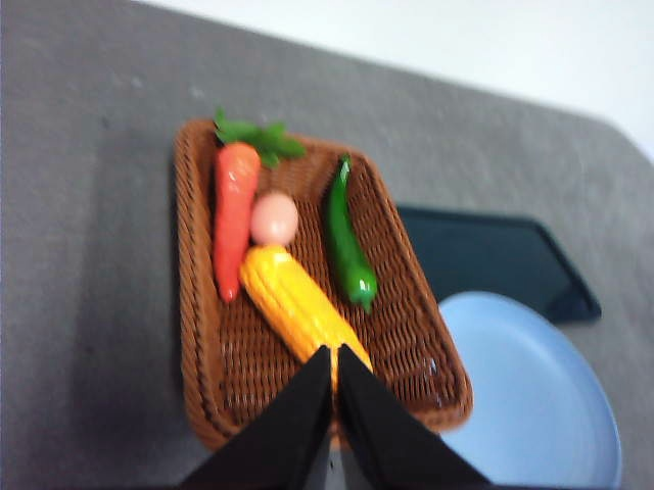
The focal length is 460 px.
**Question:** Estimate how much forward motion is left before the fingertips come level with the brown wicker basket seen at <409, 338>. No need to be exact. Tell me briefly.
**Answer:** Looks like 22cm.

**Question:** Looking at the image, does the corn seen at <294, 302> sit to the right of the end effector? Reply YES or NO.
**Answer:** NO.

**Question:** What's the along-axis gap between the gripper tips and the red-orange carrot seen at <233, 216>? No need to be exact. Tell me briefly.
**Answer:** Roughly 26cm.

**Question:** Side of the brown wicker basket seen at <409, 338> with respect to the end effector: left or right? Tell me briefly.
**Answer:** Should be right.

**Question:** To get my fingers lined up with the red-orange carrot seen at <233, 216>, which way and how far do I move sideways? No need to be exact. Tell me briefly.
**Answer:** About 8cm left, I think.

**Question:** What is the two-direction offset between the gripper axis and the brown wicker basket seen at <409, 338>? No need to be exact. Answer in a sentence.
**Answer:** Move 6cm right and 13cm down.

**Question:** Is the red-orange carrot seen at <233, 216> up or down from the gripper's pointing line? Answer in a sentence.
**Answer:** Go down.

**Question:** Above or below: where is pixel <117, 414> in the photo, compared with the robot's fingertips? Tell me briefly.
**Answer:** In the photo, pixel <117, 414> is below the robot's fingertips.

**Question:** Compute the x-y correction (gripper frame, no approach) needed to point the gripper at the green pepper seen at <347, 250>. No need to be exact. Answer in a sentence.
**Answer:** You'd move 1cm right and 8cm down.

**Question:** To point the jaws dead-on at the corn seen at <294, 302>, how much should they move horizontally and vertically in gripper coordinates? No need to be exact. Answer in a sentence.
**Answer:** Shift 3cm left and 8cm down.

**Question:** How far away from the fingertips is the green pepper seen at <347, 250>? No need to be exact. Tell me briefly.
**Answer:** Approximately 29cm.

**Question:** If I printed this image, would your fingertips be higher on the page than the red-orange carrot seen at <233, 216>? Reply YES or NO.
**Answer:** NO.

